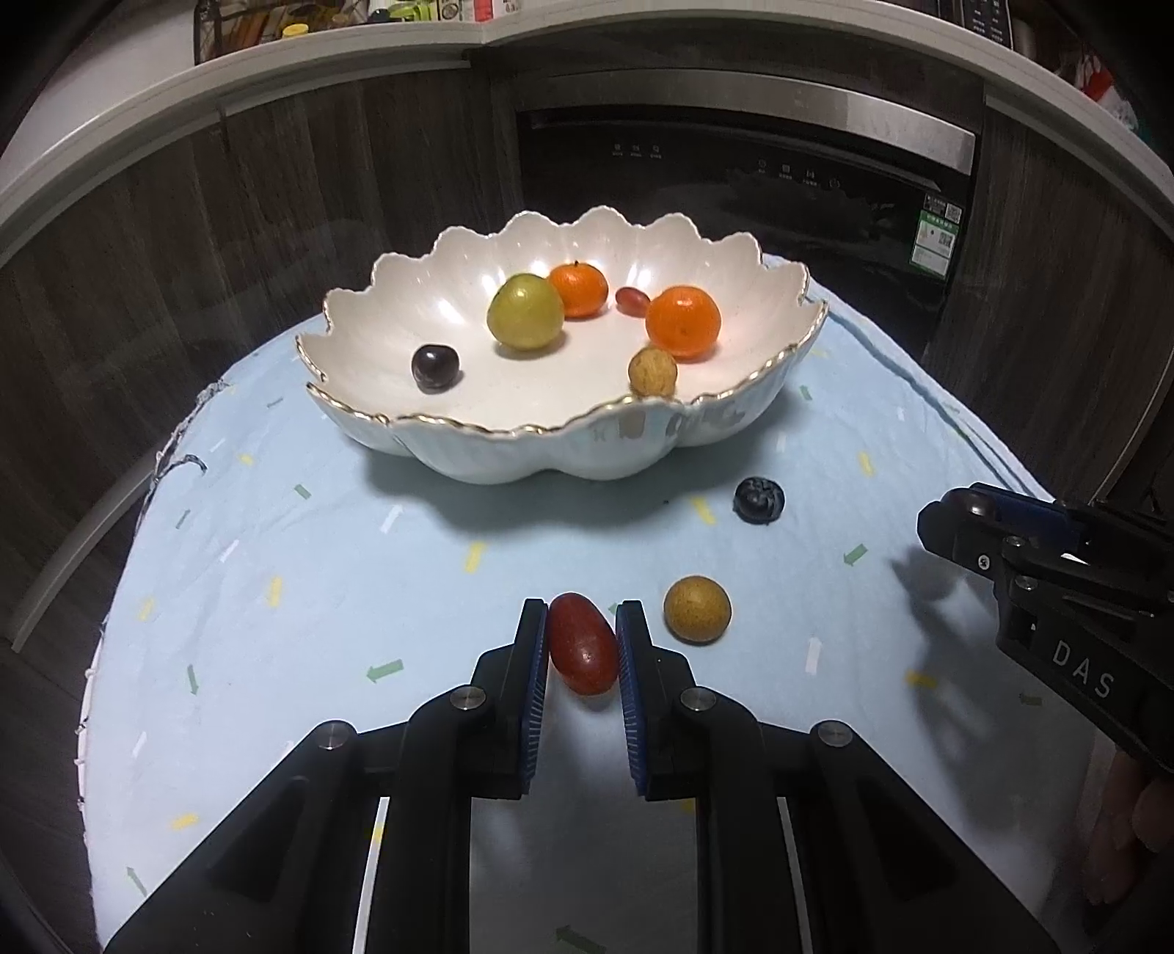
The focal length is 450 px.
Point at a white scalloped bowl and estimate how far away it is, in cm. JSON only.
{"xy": [513, 441], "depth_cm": 14.2}
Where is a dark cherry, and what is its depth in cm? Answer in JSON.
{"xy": [434, 365], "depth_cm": 24.0}
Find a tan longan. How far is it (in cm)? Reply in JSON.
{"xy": [653, 371], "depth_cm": 22.0}
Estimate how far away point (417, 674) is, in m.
0.145
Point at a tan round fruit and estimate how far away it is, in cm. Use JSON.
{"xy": [697, 610], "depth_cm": 13.9}
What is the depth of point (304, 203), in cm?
36.6
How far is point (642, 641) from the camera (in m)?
0.095
